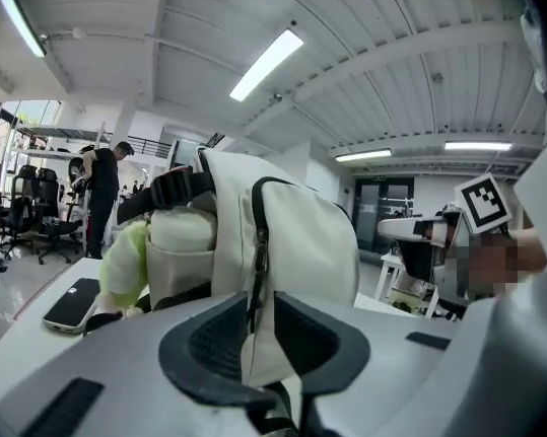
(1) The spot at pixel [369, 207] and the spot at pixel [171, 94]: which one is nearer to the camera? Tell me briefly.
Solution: The spot at pixel [171, 94] is closer.
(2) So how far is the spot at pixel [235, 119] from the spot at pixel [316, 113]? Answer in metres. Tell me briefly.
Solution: About 1.61m, straight-line.
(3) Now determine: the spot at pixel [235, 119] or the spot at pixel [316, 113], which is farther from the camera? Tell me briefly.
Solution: I'd go with the spot at pixel [235, 119].
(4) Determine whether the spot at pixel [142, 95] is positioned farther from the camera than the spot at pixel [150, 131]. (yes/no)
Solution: No.
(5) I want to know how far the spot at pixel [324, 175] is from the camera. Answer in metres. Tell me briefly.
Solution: 3.66m.
